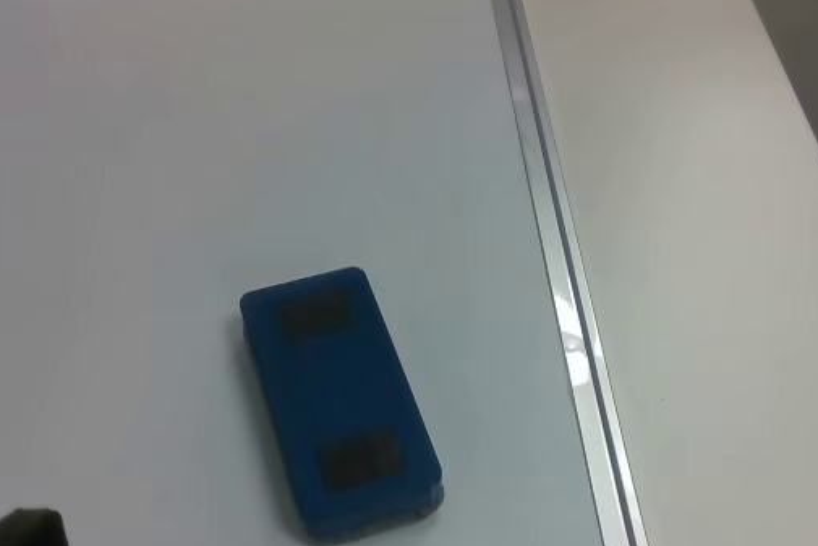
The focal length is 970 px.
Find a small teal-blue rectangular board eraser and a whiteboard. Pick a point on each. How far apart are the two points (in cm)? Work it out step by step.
Small teal-blue rectangular board eraser: pixel (360, 460), depth ≈ 34.8 cm
Whiteboard: pixel (180, 135), depth ≈ 48.1 cm
Offset in the image plane ≈ 17.7 cm
Depth offset = 48.1 - 34.8 = 13.3 cm
Straight-line distance = √(offset in the image plane² + depth offset²) = √(17.7² + 13.3²) = 22.1 cm
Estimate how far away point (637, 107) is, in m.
0.506
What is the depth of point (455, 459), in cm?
37.2
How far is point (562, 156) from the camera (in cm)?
48.1
